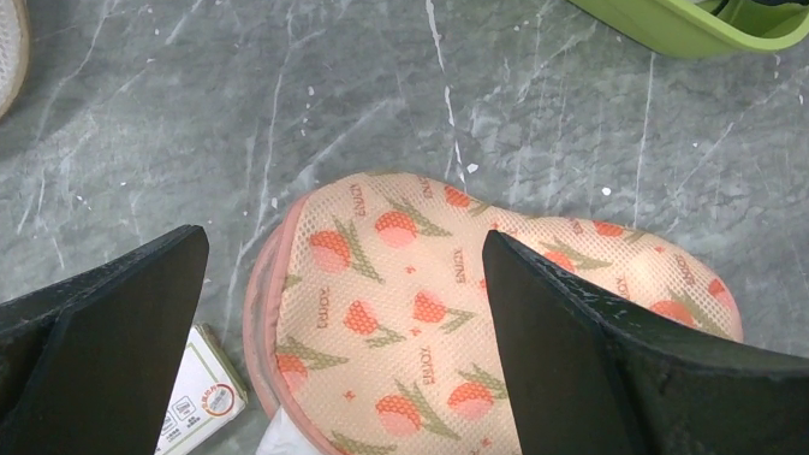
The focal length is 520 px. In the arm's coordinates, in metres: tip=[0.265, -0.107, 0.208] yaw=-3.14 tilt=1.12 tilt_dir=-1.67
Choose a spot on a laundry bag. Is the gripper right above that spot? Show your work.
Laundry bag: at (372, 343)
Going straight down, the gripper lands at: (300, 264)
Offset right in the picture ≈ 0.045 m
Offset up in the picture ≈ -0.043 m
Picture right, in the arm's axes = (cos(yaw), sin(yaw)) = (cos(-3.14), sin(-3.14)) = (-1.000, -0.002)
Picture up, in the arm's axes = (-sin(yaw), cos(yaw)) = (0.002, -1.000)
Move = offset right × picture right + offset up × picture up = 0.045 × (-1.000, -0.002) + (-0.043) × (0.002, -1.000) = (-0.045, 0.043) m
Target = tip + move = (0.265, -0.107) + (-0.045, 0.043) = (0.220, -0.064) m
Length of the move = √((-0.045)² + 0.043²) = 0.062 m
Lined up (within 0.02 m)? 0.062 ≥ 0.02, so no
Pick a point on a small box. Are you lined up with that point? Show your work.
Small box: at (208, 394)
Going straight down, the gripper lands at: (300, 264)
Offset right in the picture ≈ -0.045 m
Offset up in the picture ≈ -0.071 m
Picture right, in the arm's axes = (cos(yaw), sin(yaw)) = (cos(-3.14), sin(-3.14)) = (-1.000, -0.002)
Picture up, in the arm's axes = (-sin(yaw), cos(yaw)) = (0.002, -1.000)
Move = offset right × picture right + offset up × picture up = -0.045 × (-1.000, -0.002) + (-0.071) × (0.002, -1.000) = (0.045, 0.071) m
Target = tip + move = (0.265, -0.107) + (0.045, 0.071) = (0.310, -0.036) m
Length of the move = √(0.045² + 0.071²) = 0.084 m
Lined up (within 0.02 m)? 0.084 ≥ 0.02, so no
